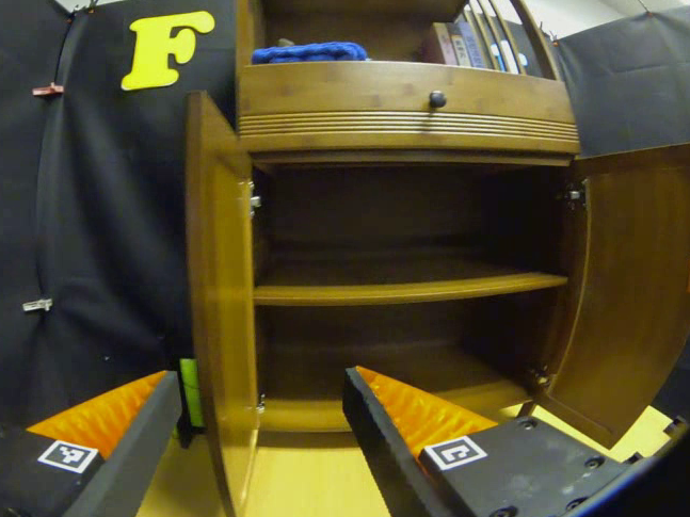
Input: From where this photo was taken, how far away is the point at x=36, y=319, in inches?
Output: 26.3 in
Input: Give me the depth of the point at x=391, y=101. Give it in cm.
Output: 44.5 cm
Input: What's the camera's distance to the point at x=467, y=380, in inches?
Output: 27.8 in
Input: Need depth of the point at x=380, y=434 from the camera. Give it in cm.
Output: 10.2 cm
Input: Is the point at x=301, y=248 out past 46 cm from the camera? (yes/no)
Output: Yes
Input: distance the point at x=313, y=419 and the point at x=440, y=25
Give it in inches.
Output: 41.5 in
